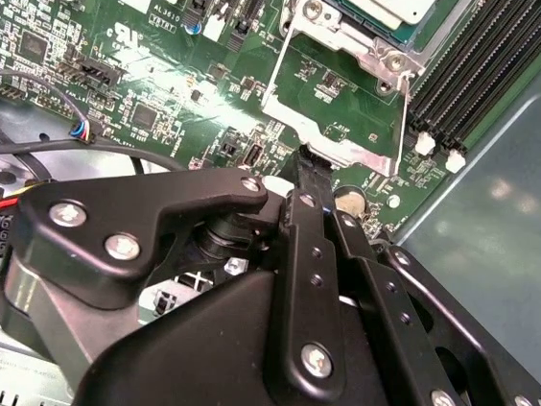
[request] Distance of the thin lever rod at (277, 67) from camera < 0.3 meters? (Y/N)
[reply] Y
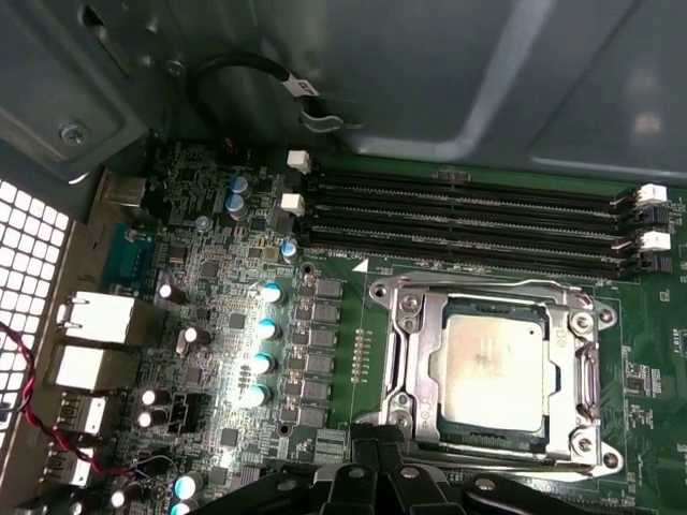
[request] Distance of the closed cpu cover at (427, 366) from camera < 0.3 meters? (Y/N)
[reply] Y
